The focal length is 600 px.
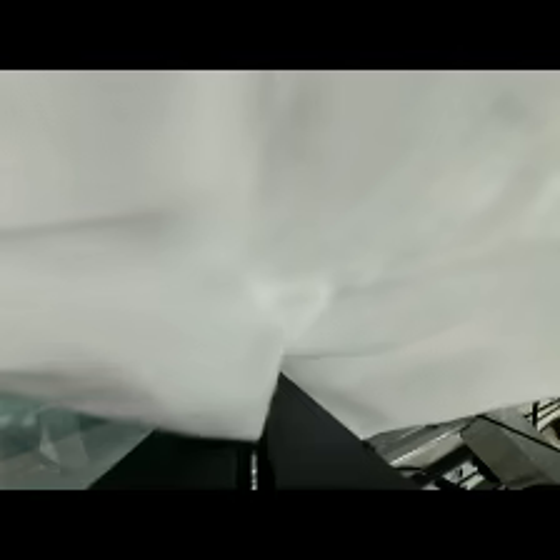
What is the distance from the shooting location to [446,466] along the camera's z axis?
41.2 centimetres

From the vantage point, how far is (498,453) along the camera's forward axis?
0.390m

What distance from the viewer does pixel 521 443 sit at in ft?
1.243

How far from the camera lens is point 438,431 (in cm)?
40.2

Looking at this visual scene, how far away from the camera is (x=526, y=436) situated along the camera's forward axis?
1.247 feet

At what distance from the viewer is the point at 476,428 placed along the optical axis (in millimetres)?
395

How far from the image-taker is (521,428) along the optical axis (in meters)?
0.383

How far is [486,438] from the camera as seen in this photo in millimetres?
392

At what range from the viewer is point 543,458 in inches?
14.75
